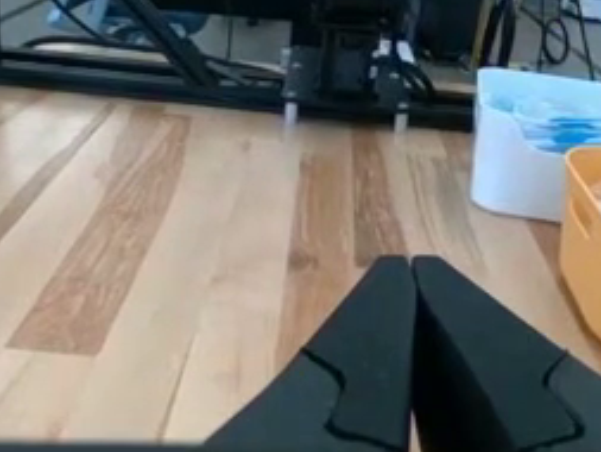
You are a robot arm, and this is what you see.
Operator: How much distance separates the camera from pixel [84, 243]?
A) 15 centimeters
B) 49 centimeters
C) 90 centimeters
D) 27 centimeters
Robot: B
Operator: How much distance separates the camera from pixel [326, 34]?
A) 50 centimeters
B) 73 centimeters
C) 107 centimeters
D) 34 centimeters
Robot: B
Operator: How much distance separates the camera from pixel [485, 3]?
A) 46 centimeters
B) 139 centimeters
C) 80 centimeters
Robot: B
